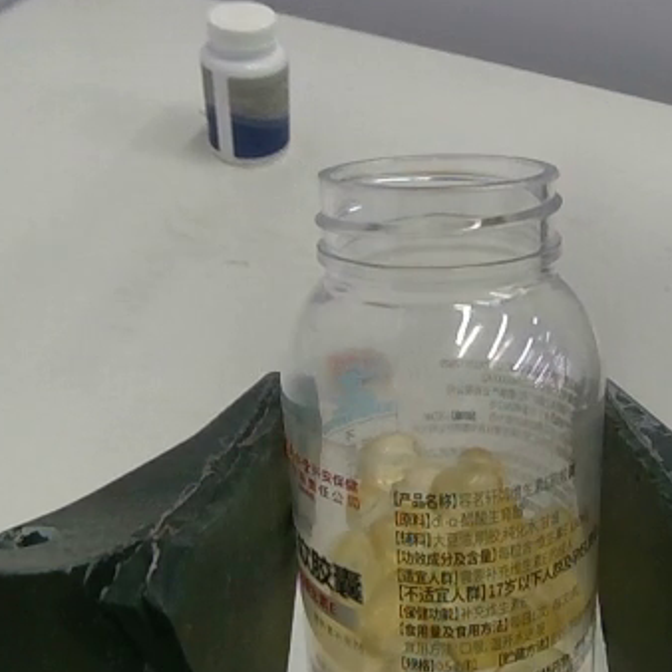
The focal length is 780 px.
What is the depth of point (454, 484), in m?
0.10
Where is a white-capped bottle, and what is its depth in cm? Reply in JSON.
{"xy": [247, 82], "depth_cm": 44.5}
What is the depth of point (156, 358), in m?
0.37
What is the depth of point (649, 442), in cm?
10.6
